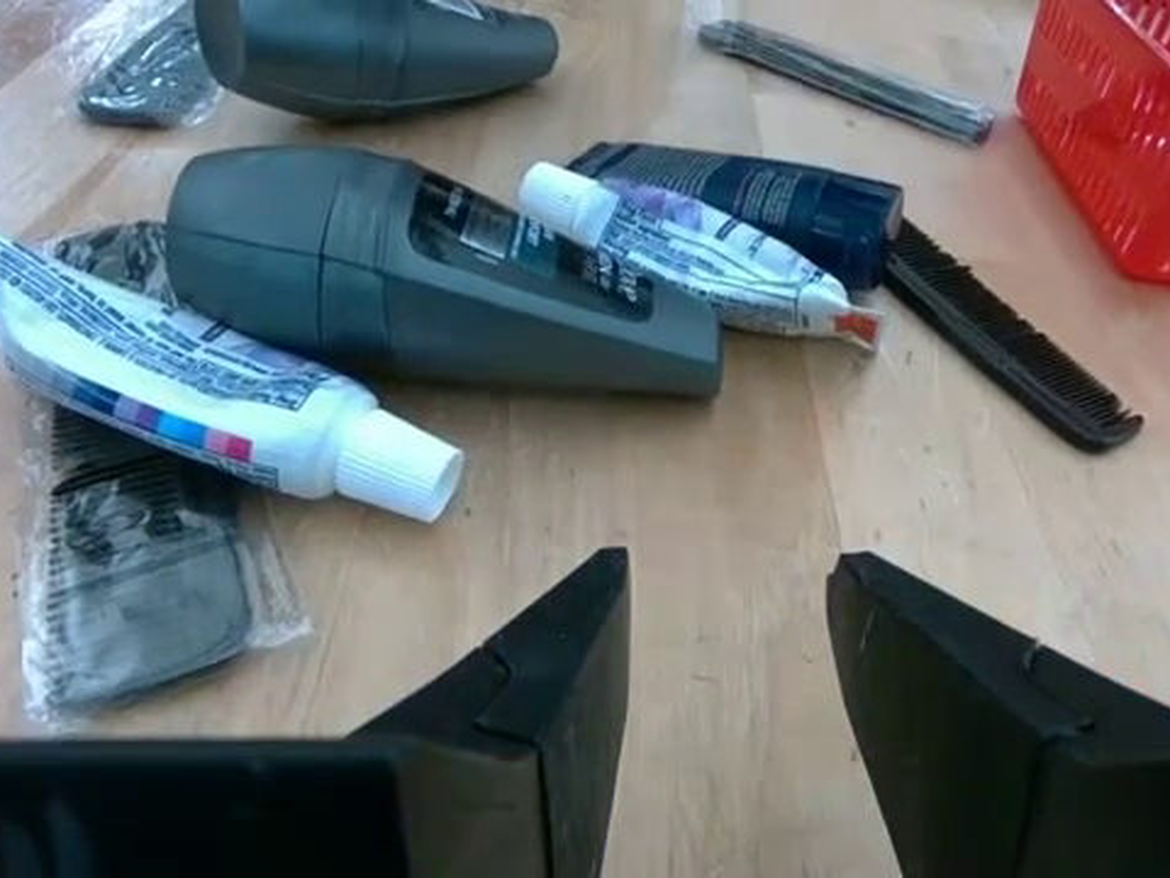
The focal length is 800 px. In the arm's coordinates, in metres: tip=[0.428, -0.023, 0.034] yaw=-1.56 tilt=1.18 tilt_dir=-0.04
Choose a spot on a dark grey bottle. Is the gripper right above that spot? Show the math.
Dark grey bottle: pixel (427, 269)
Going straight down, the gripper lands at: (690, 713)
Offset right in the image ≈ -0.054 m
Offset up in the image ≈ 0.064 m
Image right, in the arm's axes = (cos(yaw), sin(yaw)) = (cos(-1.56), sin(-1.56)) = (0.011, -1.000)
Image up, in the arm's axes = (-sin(yaw), cos(yaw)) = (1.000, 0.011)
Move = offset right × image right + offset up × image up = -0.054 × (0.011, -1.000) + 0.064 × (1.000, 0.011) = (0.063, 0.055) m
Target = tip + move = (0.428, -0.023) + (0.063, 0.055) = (0.491, 0.032) m
Length of the move = √(0.063² + 0.055²) = 0.084 m
Lined up (within 0.02 m)? 0.084 ≥ 0.02, so no
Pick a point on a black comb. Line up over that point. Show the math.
Black comb: pixel (1012, 367)
Going straight down, the gripper lands at: (690, 713)
Offset right in the image ≈ 0.085 m
Offset up in the image ≈ 0.096 m
Image right, in the arm's axes = (cos(yaw), sin(yaw)) = (cos(-1.56), sin(-1.56)) = (0.011, -1.000)
Image up, in the arm's axes = (-sin(yaw), cos(yaw)) = (1.000, 0.011)
Move = offset right × image right + offset up × image up = 0.085 × (0.011, -1.000) + 0.096 × (1.000, 0.011) = (0.097, -0.084) m
Target = tip + move = (0.428, -0.023) + (0.097, -0.084) = (0.525, -0.107) m
Length of the move = √(0.097² + (-0.084)²) = 0.128 m
Lined up to begin with (within 0.02 m)? 0.128 ≥ 0.02, so no
